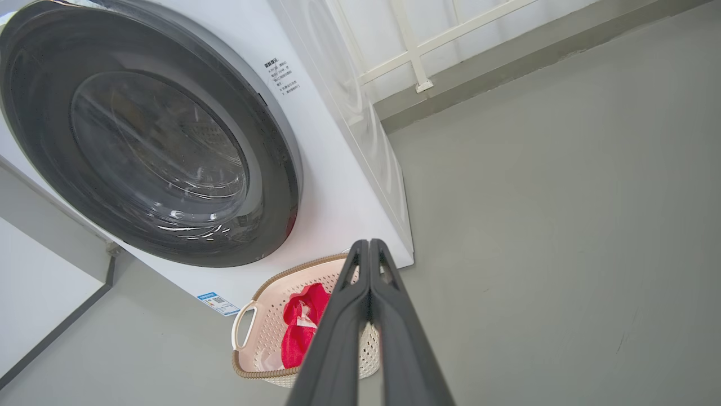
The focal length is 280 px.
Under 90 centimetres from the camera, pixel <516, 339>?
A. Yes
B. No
A
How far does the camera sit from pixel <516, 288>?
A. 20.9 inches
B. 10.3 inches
A
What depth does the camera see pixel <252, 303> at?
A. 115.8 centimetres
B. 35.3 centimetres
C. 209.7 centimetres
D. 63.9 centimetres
D
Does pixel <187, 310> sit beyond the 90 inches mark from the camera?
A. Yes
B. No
B
